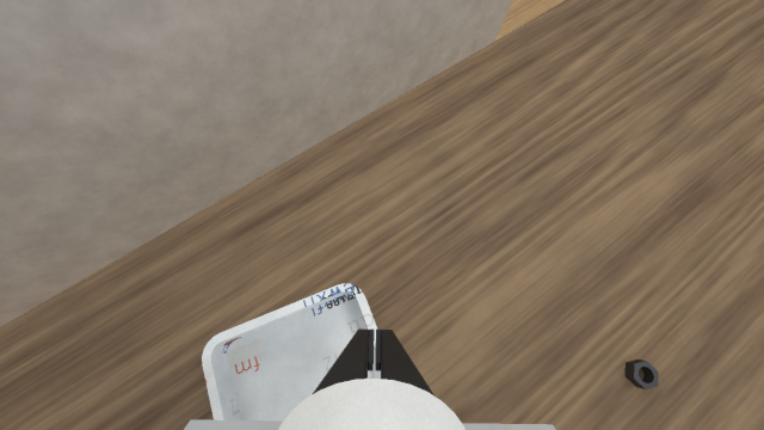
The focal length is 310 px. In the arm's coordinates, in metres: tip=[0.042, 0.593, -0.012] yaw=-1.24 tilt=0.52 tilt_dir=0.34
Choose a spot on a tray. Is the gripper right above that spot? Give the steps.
Tray: pixel (283, 355)
Going straight down, the gripper lands at: (375, 329)
Gap right in the image ≈ -0.063 m
Gap up in the image ≈ -0.018 m
Image right, in the arm's axes = (cos(yaw), sin(yaw)) = (cos(-1.24), sin(-1.24)) = (0.325, -0.946)
Image up, in the arm's axes = (-sin(yaw), cos(yaw)) = (0.946, 0.325)
Move = gap right × image right + gap up × image up = -0.063 × (0.325, -0.946) + (-0.018) × (0.946, 0.325) = (-0.038, 0.054) m
Goal = tip + move = (0.042, 0.593) + (-0.038, 0.054) = (0.004, 0.647) m
Length of the move = √((-0.038)² + 0.054²) = 0.066 m
Lined up (within 0.02 m)? 0.066 ≥ 0.02, so no
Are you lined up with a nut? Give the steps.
Nut: pixel (647, 370)
Going straight down, the gripper lands at: (375, 329)
Gap right in the image ≈ 0.190 m
Gap up in the image ≈ -0.024 m
Image right, in the arm's axes = (cos(yaw), sin(yaw)) = (cos(-1.24), sin(-1.24)) = (0.325, -0.946)
Image up, in the arm's axes = (-sin(yaw), cos(yaw)) = (0.946, 0.325)
Move = gap right × image right + gap up × image up = 0.190 × (0.325, -0.946) + (-0.024) × (0.946, 0.325) = (0.039, -0.188) m
Goal = tip + move = (0.042, 0.593) + (0.039, -0.188) = (0.081, 0.405) m
Length of the move = √(0.039² + (-0.188)²) = 0.192 m
Lined up (within 0.02 m)? 0.192 ≥ 0.02, so no
